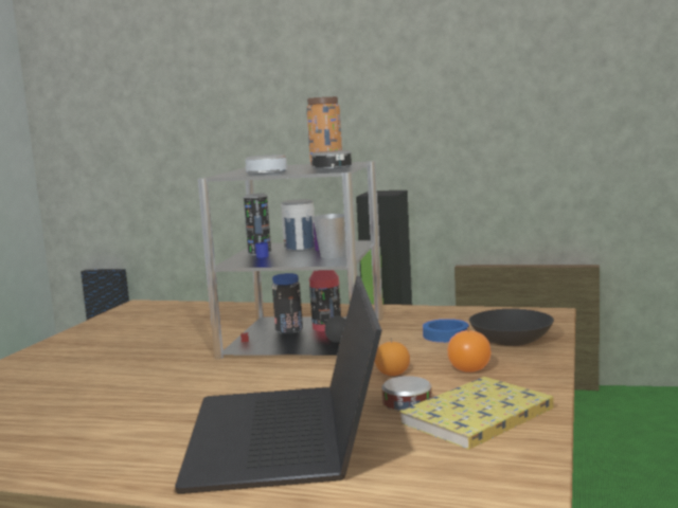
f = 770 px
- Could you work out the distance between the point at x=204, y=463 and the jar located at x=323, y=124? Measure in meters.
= 0.83
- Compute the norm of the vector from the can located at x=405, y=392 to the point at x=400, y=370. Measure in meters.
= 0.16
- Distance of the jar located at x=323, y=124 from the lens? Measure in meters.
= 1.66
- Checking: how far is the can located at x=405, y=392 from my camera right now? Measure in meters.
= 1.26
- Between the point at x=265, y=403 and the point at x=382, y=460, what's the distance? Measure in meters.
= 0.29
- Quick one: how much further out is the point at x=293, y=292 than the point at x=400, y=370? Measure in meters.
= 0.29
